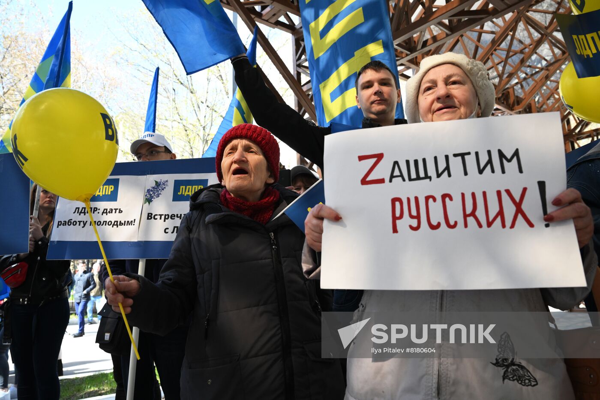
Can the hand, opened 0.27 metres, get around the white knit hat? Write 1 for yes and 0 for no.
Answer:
1
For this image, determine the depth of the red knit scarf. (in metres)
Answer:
Depth: 2.01 metres.
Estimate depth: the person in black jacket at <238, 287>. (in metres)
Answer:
About 1.87 metres from the camera.
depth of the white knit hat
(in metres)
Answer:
Roughly 1.58 metres from the viewpoint.
